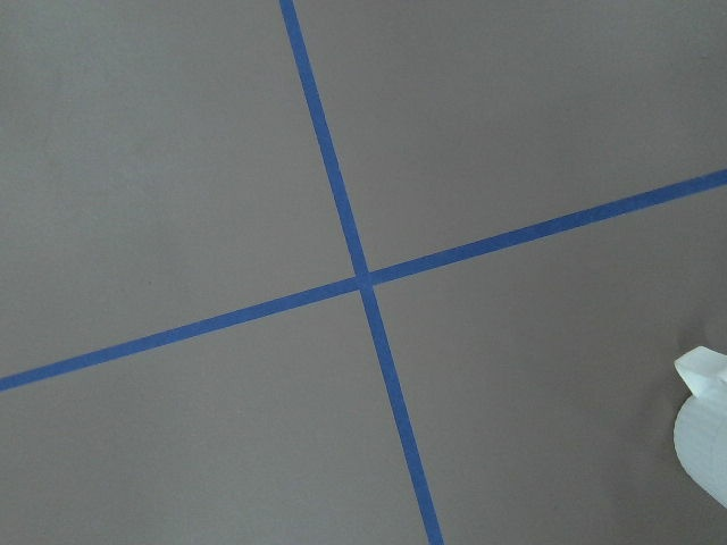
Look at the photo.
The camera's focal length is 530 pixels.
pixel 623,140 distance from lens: 0.352 meters
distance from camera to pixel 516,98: 0.363 meters
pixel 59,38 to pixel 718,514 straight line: 0.586 meters
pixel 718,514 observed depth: 0.337 meters
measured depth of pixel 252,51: 0.392 meters
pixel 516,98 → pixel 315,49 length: 0.148 meters
